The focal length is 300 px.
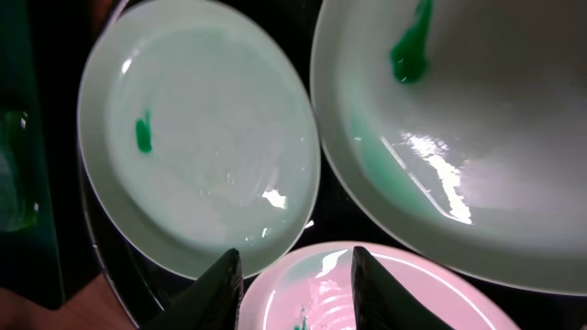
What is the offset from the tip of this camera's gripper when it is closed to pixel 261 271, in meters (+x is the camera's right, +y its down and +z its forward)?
(-0.018, 0.035, 0.097)

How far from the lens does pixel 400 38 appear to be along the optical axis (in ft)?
0.458

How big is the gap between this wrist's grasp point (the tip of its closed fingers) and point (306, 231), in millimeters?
100

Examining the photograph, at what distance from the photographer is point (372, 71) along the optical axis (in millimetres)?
150

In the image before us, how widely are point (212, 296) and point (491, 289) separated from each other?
0.166 m

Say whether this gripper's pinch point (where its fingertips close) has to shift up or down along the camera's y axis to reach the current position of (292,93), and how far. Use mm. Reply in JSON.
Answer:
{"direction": "up", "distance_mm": 75}

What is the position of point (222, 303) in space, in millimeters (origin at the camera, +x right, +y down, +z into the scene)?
(-17, 34, 72)

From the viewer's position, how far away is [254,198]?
0.200m

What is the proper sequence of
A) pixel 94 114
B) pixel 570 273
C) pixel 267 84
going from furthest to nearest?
pixel 94 114, pixel 267 84, pixel 570 273

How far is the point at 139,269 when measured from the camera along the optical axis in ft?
0.864

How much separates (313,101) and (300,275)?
0.112 metres

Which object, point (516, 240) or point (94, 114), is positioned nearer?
point (516, 240)

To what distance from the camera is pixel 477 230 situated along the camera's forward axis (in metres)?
0.156

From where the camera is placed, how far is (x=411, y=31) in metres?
0.137

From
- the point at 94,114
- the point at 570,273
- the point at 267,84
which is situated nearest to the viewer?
the point at 570,273

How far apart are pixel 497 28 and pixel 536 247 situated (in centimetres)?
10.3

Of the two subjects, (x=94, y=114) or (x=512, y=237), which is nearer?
(x=512, y=237)

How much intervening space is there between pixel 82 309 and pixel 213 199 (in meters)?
0.242

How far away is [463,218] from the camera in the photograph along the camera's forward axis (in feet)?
0.519

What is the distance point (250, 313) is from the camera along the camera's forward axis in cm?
20.8

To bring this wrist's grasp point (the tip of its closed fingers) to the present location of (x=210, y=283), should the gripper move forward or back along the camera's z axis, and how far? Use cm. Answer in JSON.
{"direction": "back", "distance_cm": 2.6}

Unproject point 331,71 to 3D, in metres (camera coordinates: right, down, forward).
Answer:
(0.021, -0.047, 0.152)

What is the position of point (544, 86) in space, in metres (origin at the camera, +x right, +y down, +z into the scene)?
(0.109, -0.033, 0.126)

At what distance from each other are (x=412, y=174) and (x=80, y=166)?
9.31 inches

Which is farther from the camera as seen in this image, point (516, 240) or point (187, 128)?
point (187, 128)

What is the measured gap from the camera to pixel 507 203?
0.480 feet

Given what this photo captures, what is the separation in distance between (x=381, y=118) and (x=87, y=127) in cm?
20.6
